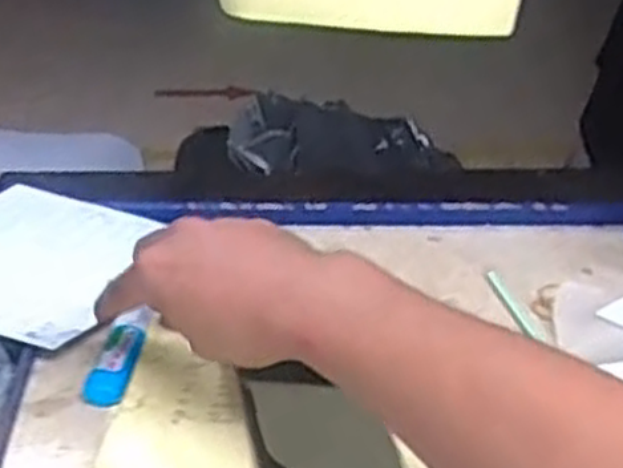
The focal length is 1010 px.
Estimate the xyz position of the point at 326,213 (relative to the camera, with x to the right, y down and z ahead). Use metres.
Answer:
(0.011, -0.016, 0.806)

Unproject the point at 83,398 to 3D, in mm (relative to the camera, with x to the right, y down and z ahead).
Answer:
(-134, 96, 575)

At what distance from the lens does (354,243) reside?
2.628 ft

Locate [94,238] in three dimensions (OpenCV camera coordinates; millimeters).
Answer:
(-165, 3, 755)

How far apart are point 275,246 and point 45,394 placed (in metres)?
0.190

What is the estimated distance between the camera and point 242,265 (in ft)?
1.589

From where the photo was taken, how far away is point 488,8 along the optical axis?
71.4 centimetres

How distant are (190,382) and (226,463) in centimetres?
7.8

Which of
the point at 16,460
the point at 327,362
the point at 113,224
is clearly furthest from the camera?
the point at 113,224

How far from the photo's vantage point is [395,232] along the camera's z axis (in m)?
0.801

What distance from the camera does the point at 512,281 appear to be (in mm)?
746

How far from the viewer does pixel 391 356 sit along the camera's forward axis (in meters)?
0.421

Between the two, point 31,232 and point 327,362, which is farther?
point 31,232

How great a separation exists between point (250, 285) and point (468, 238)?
35.1cm

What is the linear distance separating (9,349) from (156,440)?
0.125 m

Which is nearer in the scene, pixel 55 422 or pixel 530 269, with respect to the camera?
pixel 55 422

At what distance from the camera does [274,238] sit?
49.6cm

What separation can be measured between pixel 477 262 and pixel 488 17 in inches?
6.90

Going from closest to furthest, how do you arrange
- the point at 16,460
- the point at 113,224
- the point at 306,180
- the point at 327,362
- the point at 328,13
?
1. the point at 327,362
2. the point at 16,460
3. the point at 328,13
4. the point at 113,224
5. the point at 306,180

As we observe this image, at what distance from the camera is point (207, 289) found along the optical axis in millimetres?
491

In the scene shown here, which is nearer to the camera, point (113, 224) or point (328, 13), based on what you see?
point (328, 13)

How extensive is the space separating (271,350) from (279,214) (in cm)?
33.2

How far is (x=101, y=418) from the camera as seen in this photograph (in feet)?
1.850
